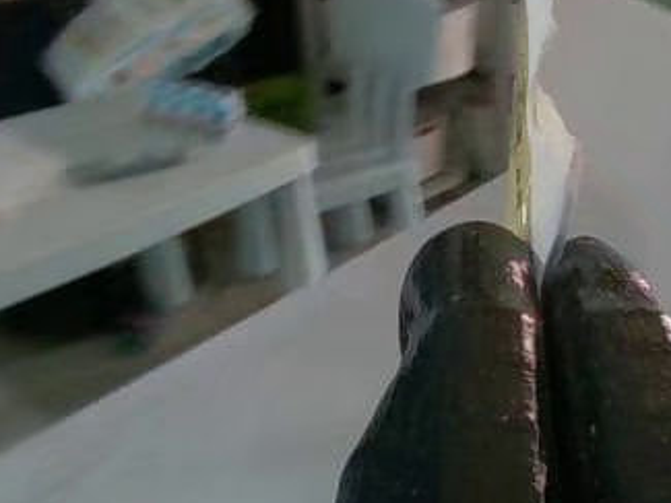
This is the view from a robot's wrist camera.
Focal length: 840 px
what is distance of pixel 44,238 to the camera
Report lengths in millimetres. Answer in JSON.
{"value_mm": 1045}
hey which is further back, pixel 269,394 or pixel 416,297
Answer in JSON.
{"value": "pixel 269,394"}
Am I right that pixel 531,405 is closer to the camera than pixel 3,466, or not? Answer in JSON.
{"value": true}
How far does pixel 657,413 lie from the point of view of this shot? Report lengths in millimetres. Answer in JSON.
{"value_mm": 62}
